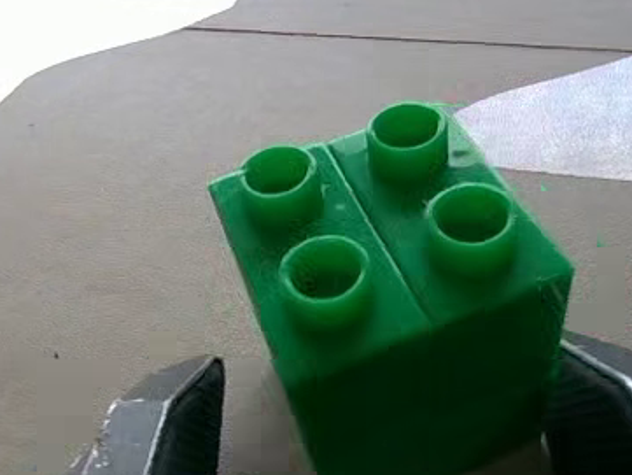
the green cube at (396, 297) measured length	5 cm
width of the green cube at (396, 297)	3 cm
range to the green cube at (396, 297)	8 cm
